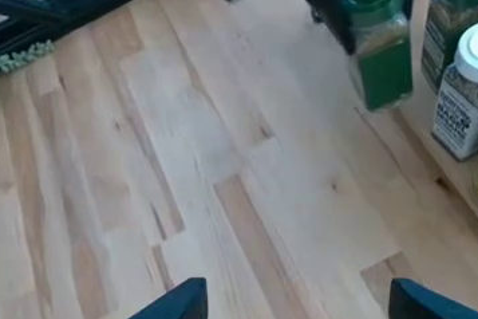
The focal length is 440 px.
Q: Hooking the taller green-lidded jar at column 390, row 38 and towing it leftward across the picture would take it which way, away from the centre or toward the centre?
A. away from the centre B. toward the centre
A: B
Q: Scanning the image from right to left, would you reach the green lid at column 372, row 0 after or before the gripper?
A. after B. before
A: B
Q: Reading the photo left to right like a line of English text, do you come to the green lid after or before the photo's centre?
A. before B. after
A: B
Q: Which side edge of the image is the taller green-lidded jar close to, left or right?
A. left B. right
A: B
